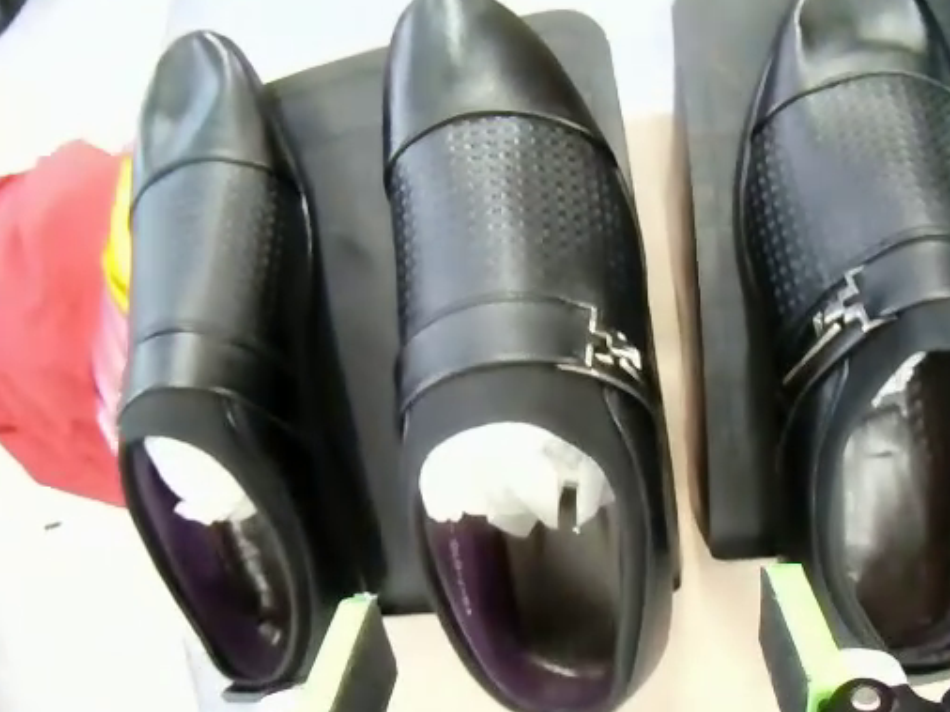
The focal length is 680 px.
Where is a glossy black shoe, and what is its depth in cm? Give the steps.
Pixel: (517, 241)
Endpoints: (401, 363), (650, 346)
Apparent size = √((650 - 401)² + (363 - 346)²) = 250 px
Physical size ≈ 7.7 cm
Distance from the camera = focal length · physical size / apparent size = 680 · 7.7 / 250 = 20.9 cm
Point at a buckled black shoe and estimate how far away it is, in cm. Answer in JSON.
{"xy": [216, 457], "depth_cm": 20.0}
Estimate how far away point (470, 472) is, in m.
0.19
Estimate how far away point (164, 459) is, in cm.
22.3
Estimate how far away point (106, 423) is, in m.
0.67
